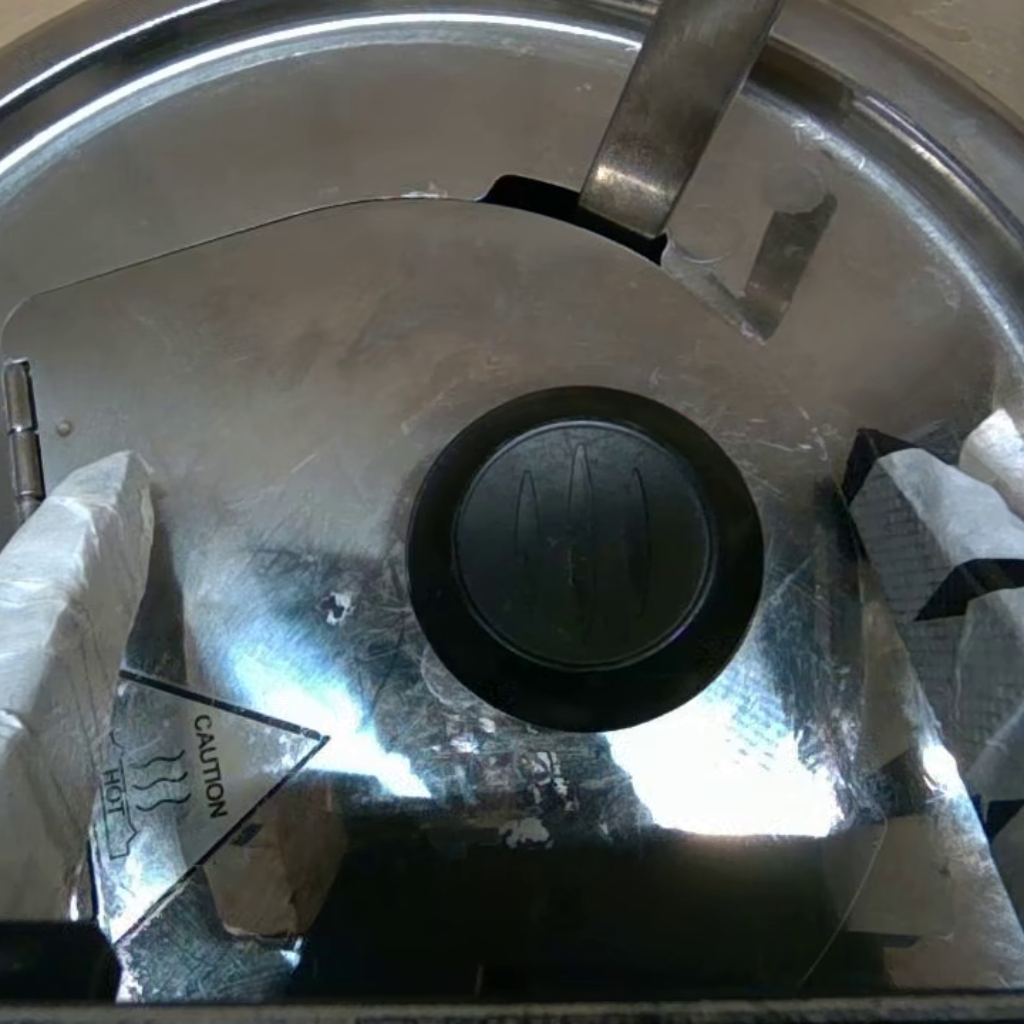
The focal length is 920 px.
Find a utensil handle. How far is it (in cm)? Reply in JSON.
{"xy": [674, 114], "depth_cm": 13.1}
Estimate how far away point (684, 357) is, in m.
0.139
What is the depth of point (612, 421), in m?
0.112
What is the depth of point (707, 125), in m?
0.132
